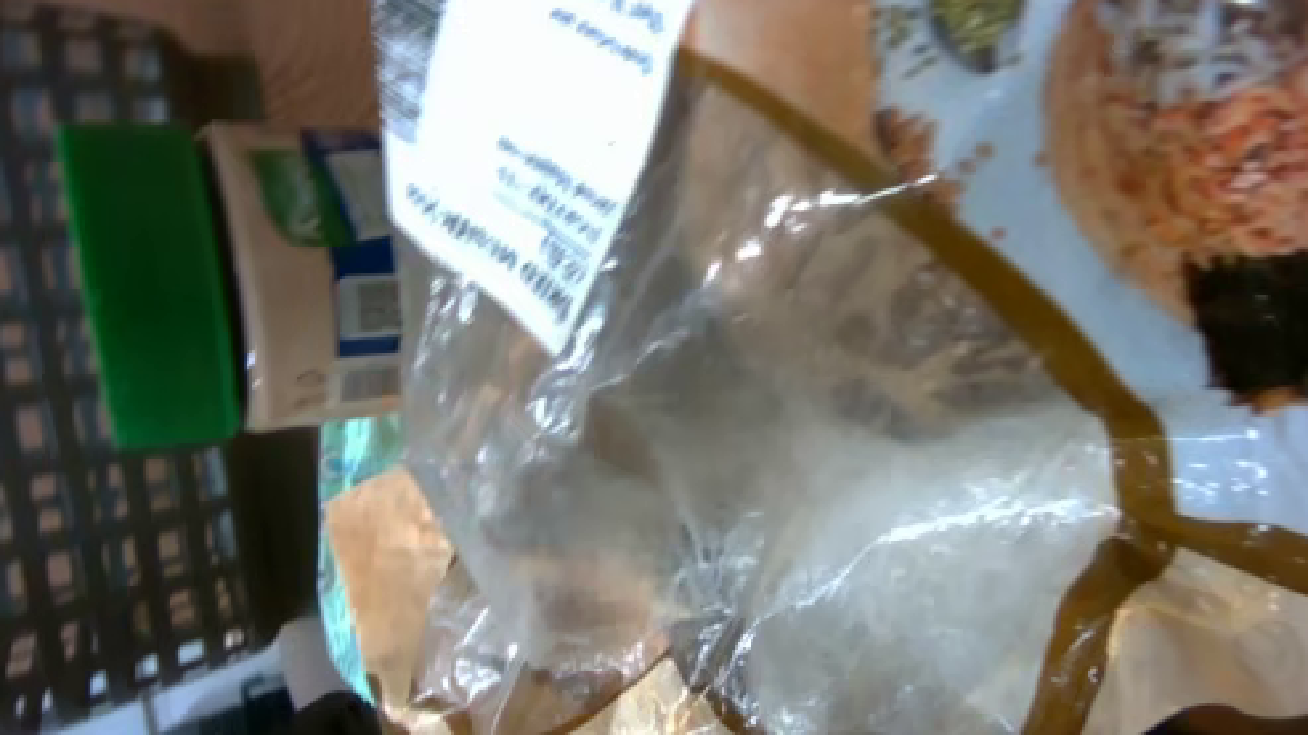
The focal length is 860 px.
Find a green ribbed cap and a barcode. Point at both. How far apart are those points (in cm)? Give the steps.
Green ribbed cap: at (141, 205), depth ≈ 15.6 cm
Barcode: at (364, 386), depth ≈ 18.4 cm
Offset in the image plane ≈ 4.3 cm
Depth offset = 18.4 − 15.6 = 2.8 cm
Total distance = √(offset in the image plane² + depth offset²) = √(4.3² + 2.8²) = 5.1 cm
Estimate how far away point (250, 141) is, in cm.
17.5
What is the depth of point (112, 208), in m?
0.153
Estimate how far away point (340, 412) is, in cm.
18.8
